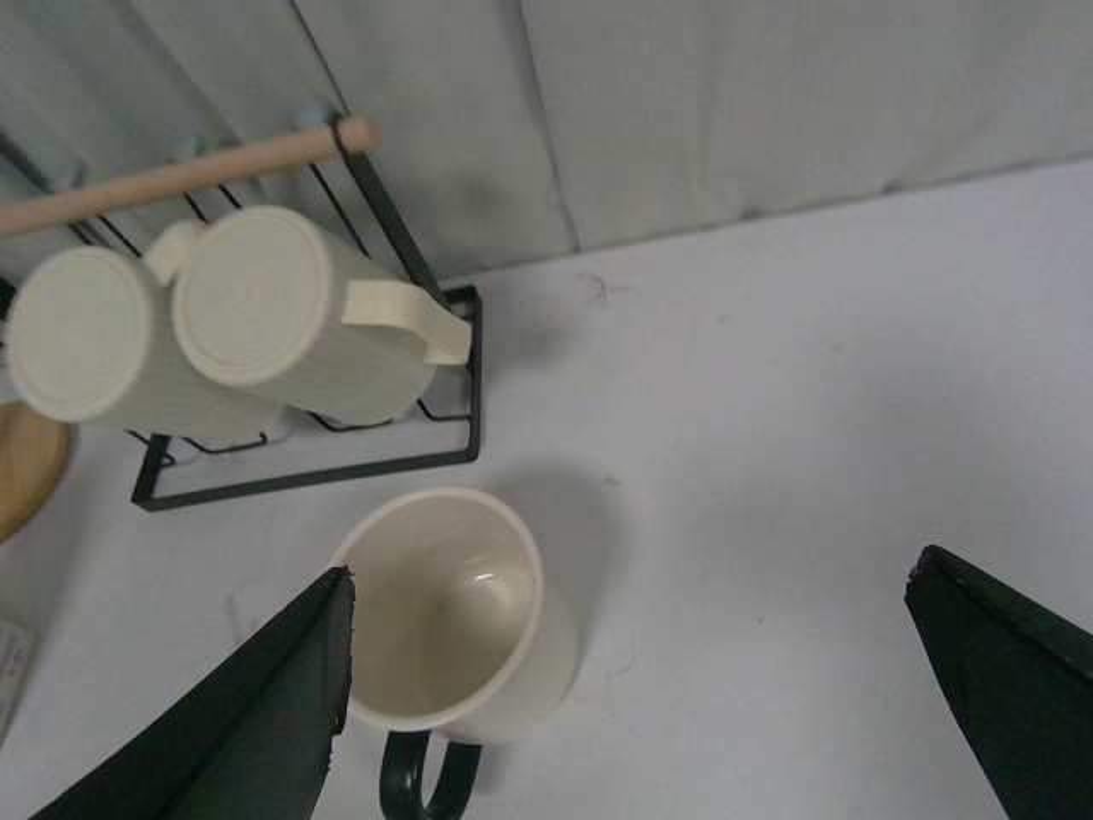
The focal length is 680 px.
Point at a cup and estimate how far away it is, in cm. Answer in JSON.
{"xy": [465, 632], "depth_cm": 33.8}
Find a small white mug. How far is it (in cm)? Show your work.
Location: (96, 357)
Edges: (136, 428), (160, 244)
Size in pixels = √((160 - 136)² + (428 - 244)²) = 186 px
Actual size ≈ 8.1 cm
Distance from the camera = focal length · actual size / size in pixels = 680 · 8.1 / 186 = 29.6 cm
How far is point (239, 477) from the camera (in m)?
0.424
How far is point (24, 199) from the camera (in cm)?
38.3
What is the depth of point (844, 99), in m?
0.352
